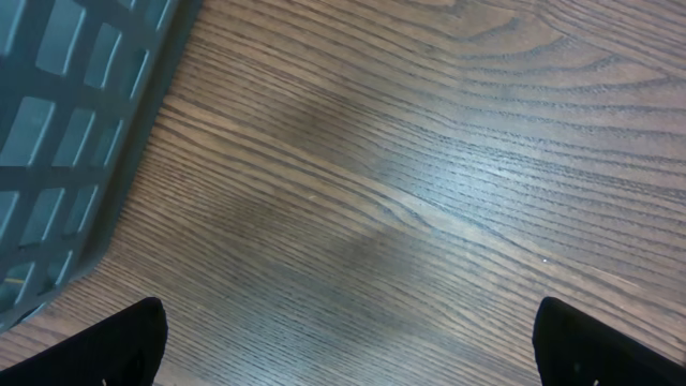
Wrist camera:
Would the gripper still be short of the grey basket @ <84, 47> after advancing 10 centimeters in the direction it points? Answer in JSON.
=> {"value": false}
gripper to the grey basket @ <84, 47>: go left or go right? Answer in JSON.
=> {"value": "left"}
